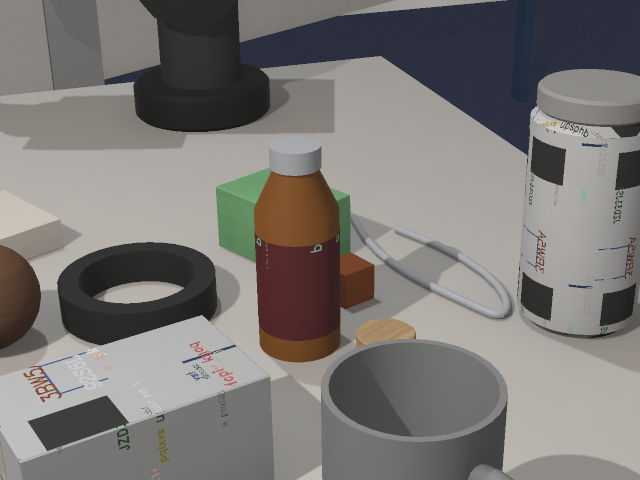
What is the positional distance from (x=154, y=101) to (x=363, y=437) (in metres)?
0.686

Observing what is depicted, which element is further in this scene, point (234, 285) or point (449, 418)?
point (234, 285)

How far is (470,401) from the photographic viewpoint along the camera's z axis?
435 mm

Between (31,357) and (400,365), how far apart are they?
29.2 centimetres

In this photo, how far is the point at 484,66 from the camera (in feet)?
14.589

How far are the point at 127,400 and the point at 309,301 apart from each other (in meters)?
0.166

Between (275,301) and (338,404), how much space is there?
0.196 m

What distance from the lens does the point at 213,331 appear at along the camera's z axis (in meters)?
0.532

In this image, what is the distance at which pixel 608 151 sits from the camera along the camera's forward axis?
23.44 inches

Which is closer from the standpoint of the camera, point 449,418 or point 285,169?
point 449,418

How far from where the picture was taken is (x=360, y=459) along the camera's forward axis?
0.387 m

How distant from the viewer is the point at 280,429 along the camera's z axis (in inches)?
22.50

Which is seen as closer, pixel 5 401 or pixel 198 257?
pixel 5 401

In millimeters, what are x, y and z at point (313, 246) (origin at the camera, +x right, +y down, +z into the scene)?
(-4, 4, 603)

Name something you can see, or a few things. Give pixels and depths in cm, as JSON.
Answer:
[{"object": "jar", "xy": [582, 204], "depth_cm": 61.1}, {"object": "bottle", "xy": [297, 255], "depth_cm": 60.3}]

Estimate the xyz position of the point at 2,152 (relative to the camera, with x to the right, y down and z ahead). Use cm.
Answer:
(-29.4, -8.1, 97.2)

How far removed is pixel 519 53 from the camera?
12.922ft

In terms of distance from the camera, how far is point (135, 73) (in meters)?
4.427
